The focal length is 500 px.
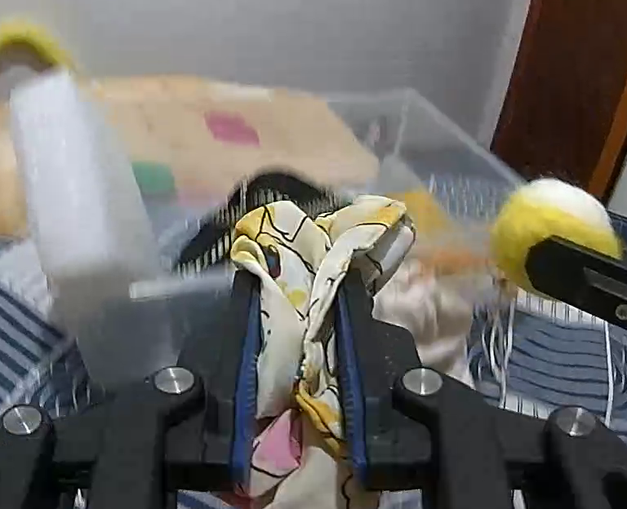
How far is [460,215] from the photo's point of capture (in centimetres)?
32.9

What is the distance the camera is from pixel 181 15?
1405 mm

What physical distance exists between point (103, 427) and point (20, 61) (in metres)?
1.554

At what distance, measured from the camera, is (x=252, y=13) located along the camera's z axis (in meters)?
1.515

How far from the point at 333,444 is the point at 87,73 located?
1.574 metres

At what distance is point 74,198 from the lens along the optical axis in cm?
15.8

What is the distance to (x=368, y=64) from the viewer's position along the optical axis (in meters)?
1.861

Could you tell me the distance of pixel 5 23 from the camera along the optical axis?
114.8cm

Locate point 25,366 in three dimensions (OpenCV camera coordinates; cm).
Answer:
(-14.0, 6.2, 21.6)

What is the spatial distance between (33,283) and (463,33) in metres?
2.156

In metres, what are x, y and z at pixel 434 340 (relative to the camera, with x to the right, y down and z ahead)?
(0.055, 0.041, 0.225)

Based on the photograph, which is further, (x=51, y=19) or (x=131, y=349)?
(x=51, y=19)

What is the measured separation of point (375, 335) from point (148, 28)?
155.5cm

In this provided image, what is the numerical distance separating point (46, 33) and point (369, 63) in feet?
3.949

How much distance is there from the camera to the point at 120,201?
0.182 m

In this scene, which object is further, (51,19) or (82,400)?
(51,19)

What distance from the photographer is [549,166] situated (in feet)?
6.852

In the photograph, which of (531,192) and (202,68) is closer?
(531,192)

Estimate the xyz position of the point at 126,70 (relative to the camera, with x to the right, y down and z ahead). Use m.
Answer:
(-0.595, -0.566, 1.432)

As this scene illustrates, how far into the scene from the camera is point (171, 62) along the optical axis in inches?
58.59

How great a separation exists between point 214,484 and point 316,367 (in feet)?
0.128

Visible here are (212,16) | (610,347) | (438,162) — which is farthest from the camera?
(212,16)

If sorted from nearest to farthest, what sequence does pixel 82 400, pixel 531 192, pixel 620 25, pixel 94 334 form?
pixel 531 192, pixel 94 334, pixel 82 400, pixel 620 25
